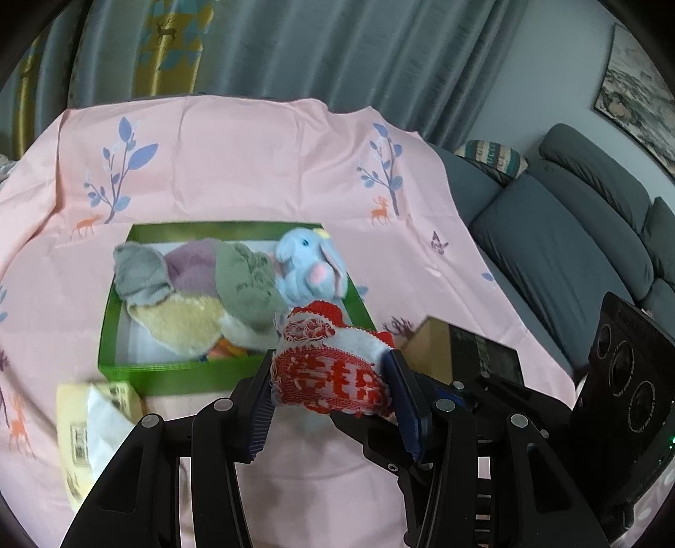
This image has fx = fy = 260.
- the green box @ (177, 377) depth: 17.7 cm.
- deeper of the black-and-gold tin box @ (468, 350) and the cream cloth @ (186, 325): The black-and-gold tin box.
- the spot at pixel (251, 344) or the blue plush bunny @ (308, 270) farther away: The blue plush bunny @ (308, 270).
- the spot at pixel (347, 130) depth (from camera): 52.6 cm.
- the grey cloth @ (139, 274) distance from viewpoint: 20.1 cm.
